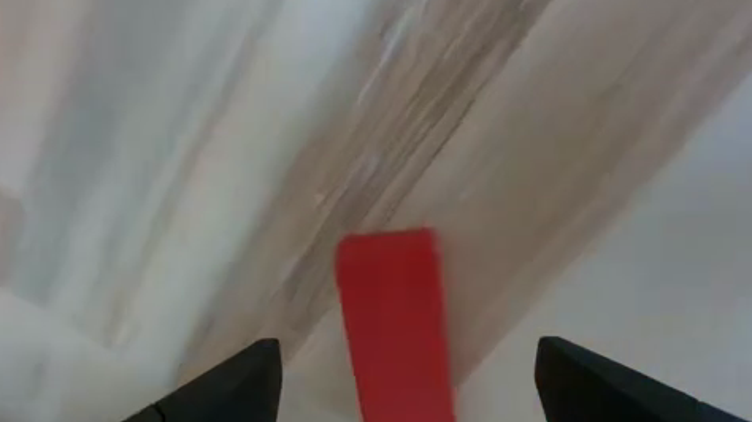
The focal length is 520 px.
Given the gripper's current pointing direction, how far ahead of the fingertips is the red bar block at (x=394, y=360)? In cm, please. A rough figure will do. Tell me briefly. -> Roughly 2 cm.
